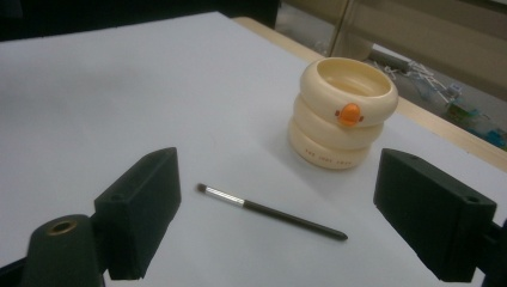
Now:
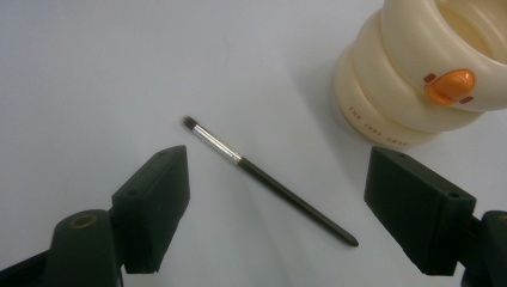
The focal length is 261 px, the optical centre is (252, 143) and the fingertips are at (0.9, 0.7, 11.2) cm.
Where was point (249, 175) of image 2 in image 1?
[253, 211]
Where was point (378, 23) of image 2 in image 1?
[301, 97]
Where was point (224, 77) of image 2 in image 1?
[216, 154]
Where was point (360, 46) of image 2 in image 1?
[297, 113]
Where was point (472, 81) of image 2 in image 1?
[357, 107]
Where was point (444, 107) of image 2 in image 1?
[355, 127]
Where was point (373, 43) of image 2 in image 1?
[303, 108]
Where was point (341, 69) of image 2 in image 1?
[292, 131]
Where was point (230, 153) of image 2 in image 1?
[235, 199]
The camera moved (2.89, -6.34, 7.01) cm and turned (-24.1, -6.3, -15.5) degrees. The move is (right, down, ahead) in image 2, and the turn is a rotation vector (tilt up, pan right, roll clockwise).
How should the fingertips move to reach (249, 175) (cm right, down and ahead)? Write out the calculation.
Same point in image 1: (253, 211)
Lens distortion: small
Without the rotation = (253, 211) rotated by (24.1, 6.3, 15.5) degrees = (278, 102)
Parallax in y = 102 - 175 = -73 px
Pixels from centre = 102 - 143 = -41 px
Depth = (focal length × move down - pixels from centre × move ahead) / parallax = (261 × (-6.34) - (-41) × 7.01) / (-73) = (-1654.74 - (-287.41)) / (-73) = -1367.33 / (-73) = 18.7 cm
Right of the camera = (x - centre x) × depth / focal length = (249 - 252) × 18.7 / 261 = -0.2 cm
Down from the camera = (y - centre y) × depth / focal length = (175 - 143) × 18.7 / 261 = 2.3 cm
From the fingertips = (right, down, depth) - fingertips = (-0.2, 2.3, 18.7) - (0.9, 0.7, 11.2) = (-1.1, 1.6, 7.5) cm
Between the fingers? no
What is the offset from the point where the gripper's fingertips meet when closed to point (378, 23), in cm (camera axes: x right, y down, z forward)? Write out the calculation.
Same point in image 1: (301, 97)
Lens distortion: small
Without the rotation = (301, 97) rotated by (24.1, 6.3, 15.5) degrees = (373, -12)
Parallax in y = -12 - 23 = -35 px
Pixels from centre = -12 - 143 = -155 px
Depth = (focal length × move down - pixels from centre × move ahead) / parallax = (261 × (-6.34) - (-155) × 7.01) / (-35) = (-1654.74 - (-1086.55)) / (-35) = -568.19 / (-35) = 16.2 cm
Right of the camera = (x - centre x) × depth / focal length = (378 - 252) × 16.2 / 261 = 7.8 cm
Down from the camera = (y - centre y) × depth / focal length = (23 - 143) × 16.2 / 261 = -7.4 cm
From the fingertips = (right, down, depth) - fingertips = (7.8, -7.4, 16.2) - (0.9, 0.7, 11.2) = (6.9, -8.1, 5.0) cm
Between the fingers? no
